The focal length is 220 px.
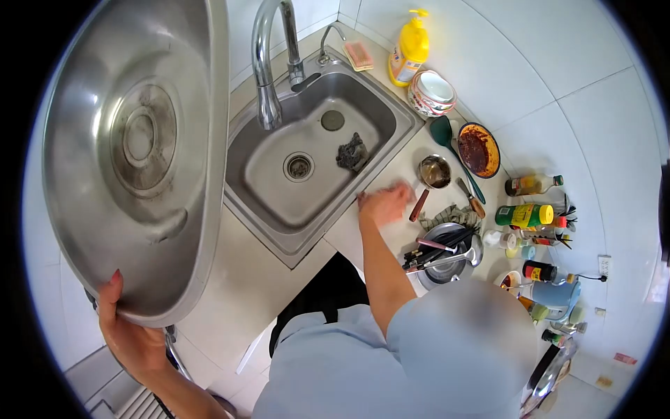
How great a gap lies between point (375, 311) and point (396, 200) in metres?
0.306

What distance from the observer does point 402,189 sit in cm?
54.6

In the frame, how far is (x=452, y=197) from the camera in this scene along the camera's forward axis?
61.8 cm

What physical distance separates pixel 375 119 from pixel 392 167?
0.225m

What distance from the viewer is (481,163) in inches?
23.36

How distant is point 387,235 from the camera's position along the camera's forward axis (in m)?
0.563

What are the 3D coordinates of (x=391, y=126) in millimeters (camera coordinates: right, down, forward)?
(132, -280, 644)

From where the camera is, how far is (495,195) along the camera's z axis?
632 mm

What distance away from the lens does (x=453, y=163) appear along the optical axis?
1.997 ft

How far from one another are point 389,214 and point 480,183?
0.357 meters

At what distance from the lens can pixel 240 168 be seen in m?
0.696

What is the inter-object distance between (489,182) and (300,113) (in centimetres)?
72.6

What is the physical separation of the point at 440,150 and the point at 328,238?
426 mm

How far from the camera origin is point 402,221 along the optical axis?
56.3 cm

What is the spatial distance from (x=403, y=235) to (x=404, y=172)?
178mm

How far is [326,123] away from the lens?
73.7 cm

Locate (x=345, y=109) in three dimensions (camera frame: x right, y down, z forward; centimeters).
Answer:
(-2.0, -39.0, 73.9)

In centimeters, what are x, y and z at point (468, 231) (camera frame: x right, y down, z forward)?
(34.4, 5.1, 55.9)
